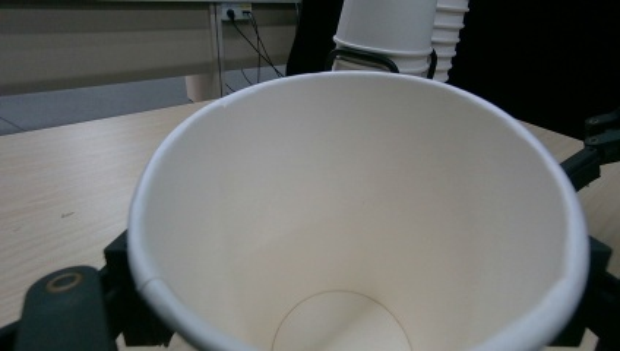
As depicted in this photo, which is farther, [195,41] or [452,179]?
[195,41]

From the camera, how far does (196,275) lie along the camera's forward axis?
0.271 ft

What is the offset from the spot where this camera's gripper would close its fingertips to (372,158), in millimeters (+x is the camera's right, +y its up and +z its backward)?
(16, 14, -16)

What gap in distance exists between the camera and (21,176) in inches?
11.68

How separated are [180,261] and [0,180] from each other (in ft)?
1.081

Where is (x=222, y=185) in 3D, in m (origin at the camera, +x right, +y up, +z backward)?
(-0.028, -0.003, -0.100)

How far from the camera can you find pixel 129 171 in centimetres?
32.0

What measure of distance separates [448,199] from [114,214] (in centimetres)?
26.5

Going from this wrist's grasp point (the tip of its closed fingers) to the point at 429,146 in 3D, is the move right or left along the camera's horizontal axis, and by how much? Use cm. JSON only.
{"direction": "right", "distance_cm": 3.2}

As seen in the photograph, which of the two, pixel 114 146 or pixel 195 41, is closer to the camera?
pixel 114 146

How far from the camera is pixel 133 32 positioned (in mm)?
1492

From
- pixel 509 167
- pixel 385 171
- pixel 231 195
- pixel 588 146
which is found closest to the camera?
pixel 509 167

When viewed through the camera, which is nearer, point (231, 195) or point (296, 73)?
point (231, 195)

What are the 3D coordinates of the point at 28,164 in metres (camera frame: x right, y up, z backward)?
(-0.282, 0.011, -0.315)

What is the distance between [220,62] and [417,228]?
183.8 centimetres

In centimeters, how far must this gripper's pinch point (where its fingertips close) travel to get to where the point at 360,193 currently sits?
3.0

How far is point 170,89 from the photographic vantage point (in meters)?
2.085

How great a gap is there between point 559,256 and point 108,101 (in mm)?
2345

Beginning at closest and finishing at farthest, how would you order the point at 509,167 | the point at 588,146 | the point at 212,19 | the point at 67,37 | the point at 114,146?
the point at 509,167
the point at 588,146
the point at 114,146
the point at 67,37
the point at 212,19

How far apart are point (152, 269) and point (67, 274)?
0.019 meters

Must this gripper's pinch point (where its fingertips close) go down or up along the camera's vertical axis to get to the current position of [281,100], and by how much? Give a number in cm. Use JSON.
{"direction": "up", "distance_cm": 3.4}

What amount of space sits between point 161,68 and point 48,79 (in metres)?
0.476

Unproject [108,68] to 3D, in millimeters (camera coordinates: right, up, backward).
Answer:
(-964, 517, -1509)

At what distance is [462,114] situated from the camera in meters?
0.095

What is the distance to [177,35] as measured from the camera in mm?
1601

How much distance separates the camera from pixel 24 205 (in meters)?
0.264

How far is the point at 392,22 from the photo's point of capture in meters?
0.247
